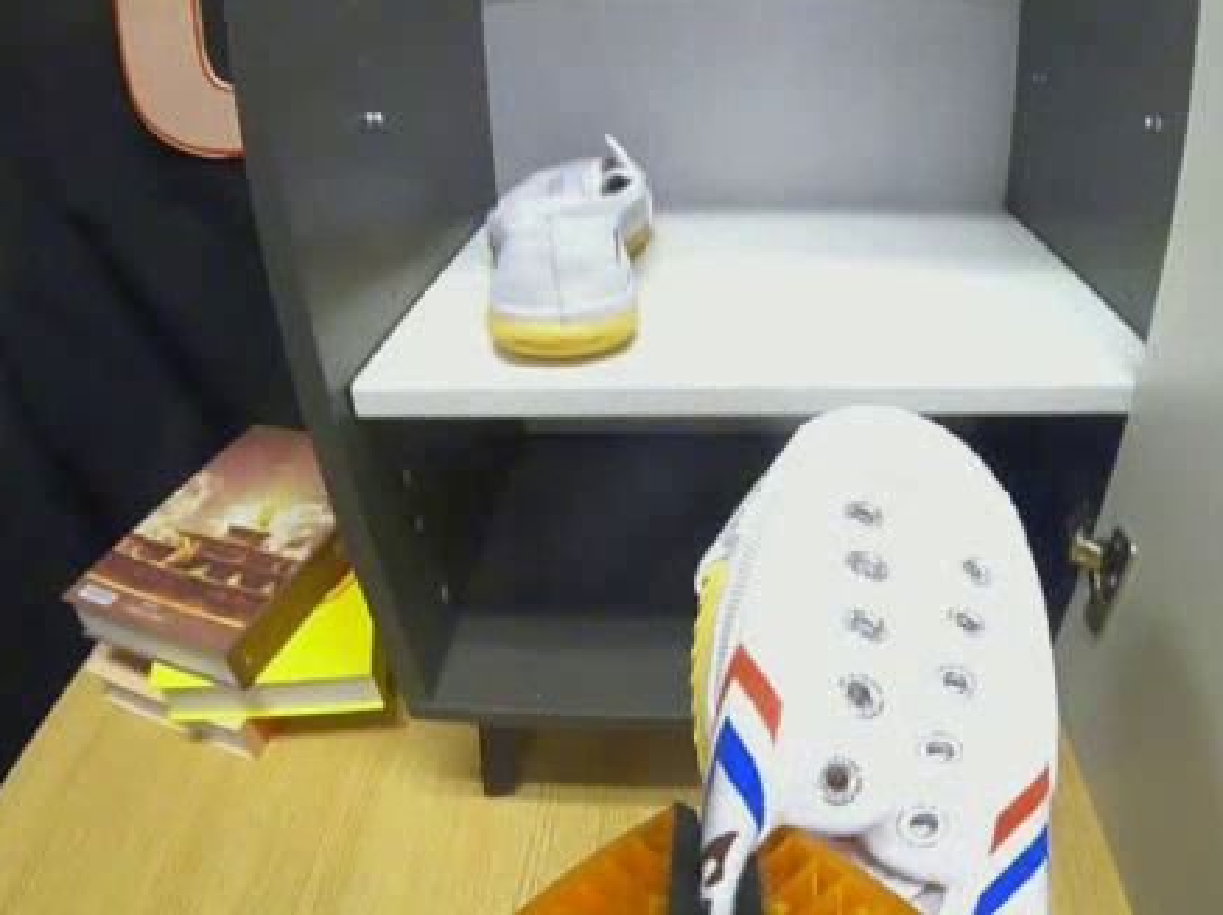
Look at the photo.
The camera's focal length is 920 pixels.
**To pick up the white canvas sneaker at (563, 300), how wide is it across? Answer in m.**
Maybe 0.054 metres.

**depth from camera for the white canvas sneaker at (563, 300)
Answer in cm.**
Roughly 33.2 centimetres from the viewpoint.

